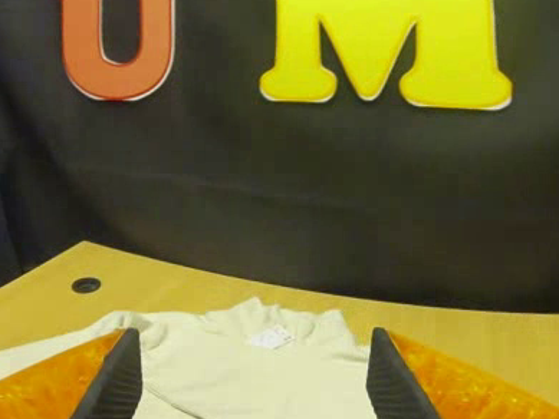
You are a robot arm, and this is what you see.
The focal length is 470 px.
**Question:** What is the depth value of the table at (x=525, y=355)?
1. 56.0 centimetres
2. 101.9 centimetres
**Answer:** 1

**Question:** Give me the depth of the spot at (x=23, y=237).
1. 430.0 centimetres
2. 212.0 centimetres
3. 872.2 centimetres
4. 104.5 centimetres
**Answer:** 4

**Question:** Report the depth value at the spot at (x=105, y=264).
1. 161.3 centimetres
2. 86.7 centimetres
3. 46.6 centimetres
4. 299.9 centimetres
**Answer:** 2

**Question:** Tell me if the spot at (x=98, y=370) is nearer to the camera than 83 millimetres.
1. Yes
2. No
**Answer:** 2

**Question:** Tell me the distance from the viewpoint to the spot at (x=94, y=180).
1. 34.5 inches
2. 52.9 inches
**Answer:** 1

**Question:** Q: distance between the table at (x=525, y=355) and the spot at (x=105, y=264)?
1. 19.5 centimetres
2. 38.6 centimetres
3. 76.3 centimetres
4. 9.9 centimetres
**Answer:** 3

